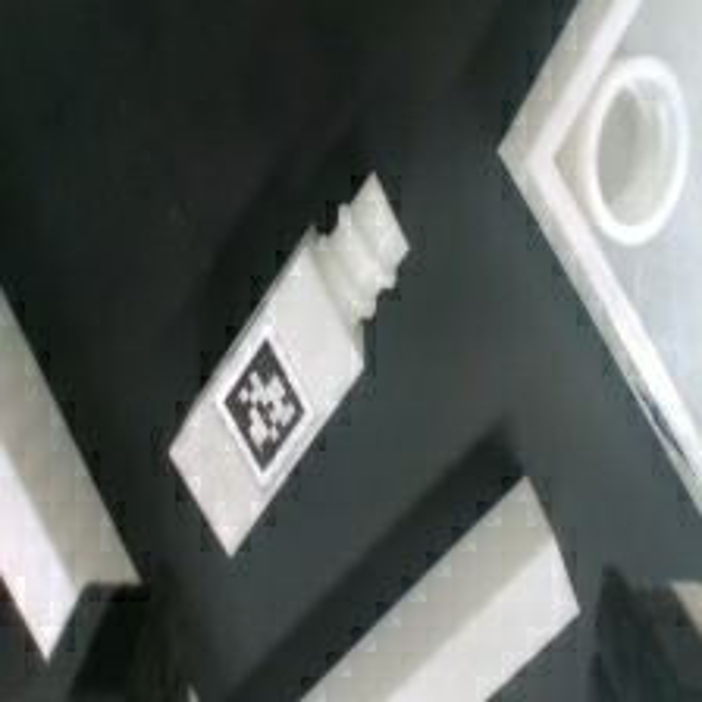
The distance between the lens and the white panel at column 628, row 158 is 6.7 inches.
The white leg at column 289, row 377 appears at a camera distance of 6.4 inches.
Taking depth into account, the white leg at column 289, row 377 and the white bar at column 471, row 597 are 3.2 inches apart.
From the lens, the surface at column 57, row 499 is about 6.9 inches away.
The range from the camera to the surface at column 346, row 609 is 8.1 inches.
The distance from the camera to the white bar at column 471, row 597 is 7.2 inches.
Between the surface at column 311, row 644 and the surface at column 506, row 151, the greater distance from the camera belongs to the surface at column 311, row 644.
